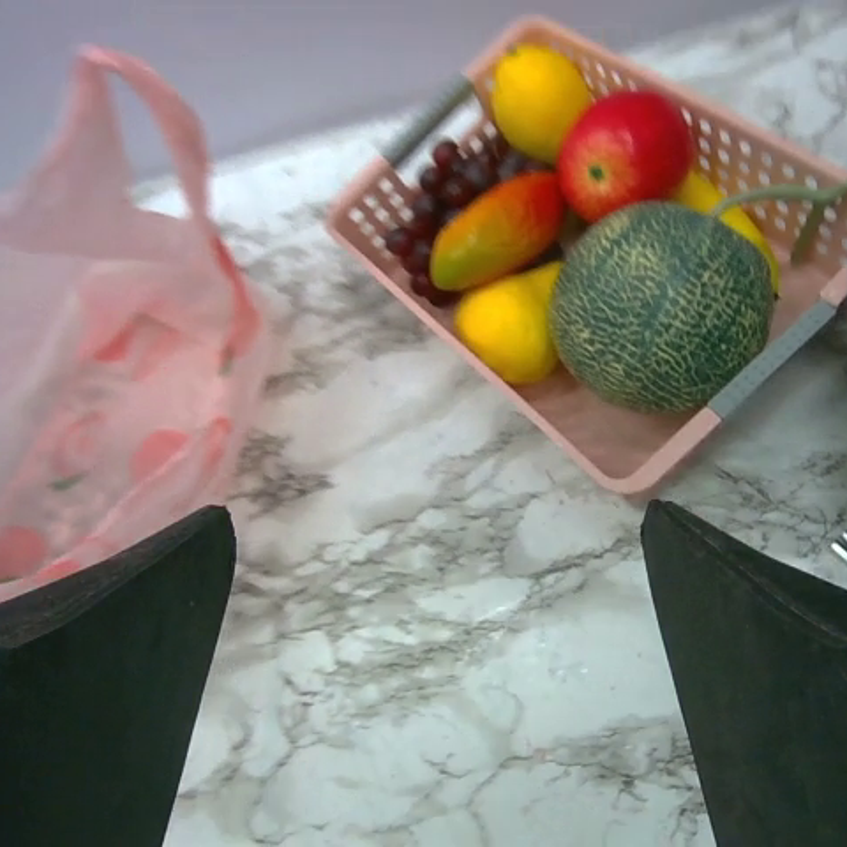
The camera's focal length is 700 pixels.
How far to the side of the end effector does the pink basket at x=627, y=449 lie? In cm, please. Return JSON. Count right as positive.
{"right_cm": 10.9}
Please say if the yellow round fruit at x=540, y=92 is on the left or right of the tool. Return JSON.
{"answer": "right"}
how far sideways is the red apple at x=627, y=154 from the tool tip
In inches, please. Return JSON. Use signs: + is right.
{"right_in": 3.9}
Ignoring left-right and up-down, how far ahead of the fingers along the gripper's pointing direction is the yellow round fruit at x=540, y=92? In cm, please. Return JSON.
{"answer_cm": 38.2}
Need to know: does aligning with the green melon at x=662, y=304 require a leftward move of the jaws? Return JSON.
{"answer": false}
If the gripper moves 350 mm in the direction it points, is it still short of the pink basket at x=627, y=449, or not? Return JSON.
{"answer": false}
